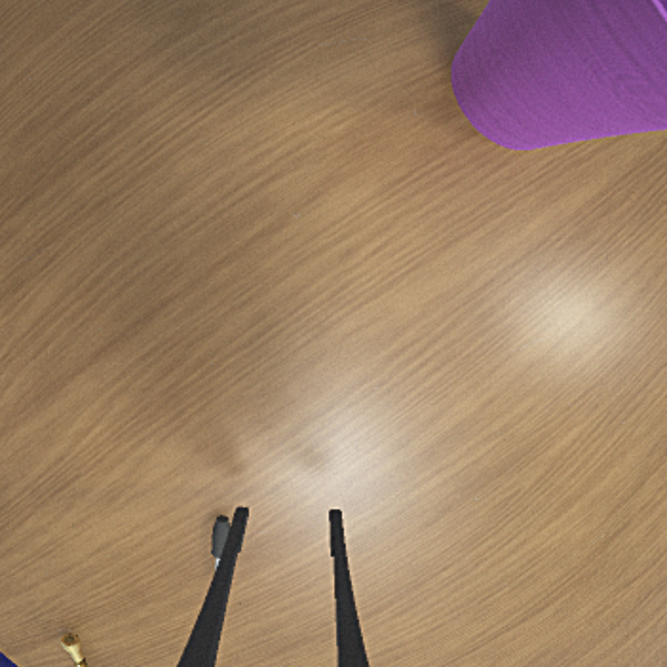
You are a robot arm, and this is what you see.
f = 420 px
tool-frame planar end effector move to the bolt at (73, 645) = left: 5.3 inches, then down: 4.5 inches
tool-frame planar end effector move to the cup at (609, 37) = right: 3.1 inches, then up: 6.3 inches
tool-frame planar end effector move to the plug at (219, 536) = left: 1.3 inches, then down: 0.8 inches
